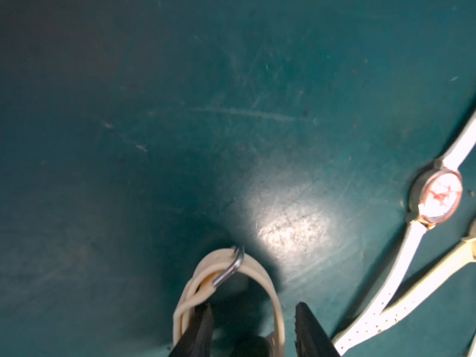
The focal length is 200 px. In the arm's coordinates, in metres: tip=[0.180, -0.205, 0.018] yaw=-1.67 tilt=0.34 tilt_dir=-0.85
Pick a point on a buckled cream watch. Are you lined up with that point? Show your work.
Buckled cream watch: pixel (266, 279)
Going straight down, the gripper lands at: (249, 294)
Offset right in the image ≈ 0.007 m
Offset up in the image ≈ 0.014 m
Image right, in the arm's axes = (cos(yaw), sin(yaw)) = (cos(-1.67), sin(-1.67)) = (-0.099, -0.995)
Image up, in the arm's axes = (-sin(yaw), cos(yaw)) = (0.995, -0.099)
Move = offset right × image right + offset up × image up = 0.007 × (-0.099, -0.995) + 0.014 × (0.995, -0.099) = (0.013, -0.008) m
New position = tip + move = (0.180, -0.205) + (0.013, -0.008) = (0.193, -0.213) m
Distance to move = √(0.013² + (-0.008)²) = 0.015 m
Lined up (within 0.02 m)? 0.015 < 0.02, so yes
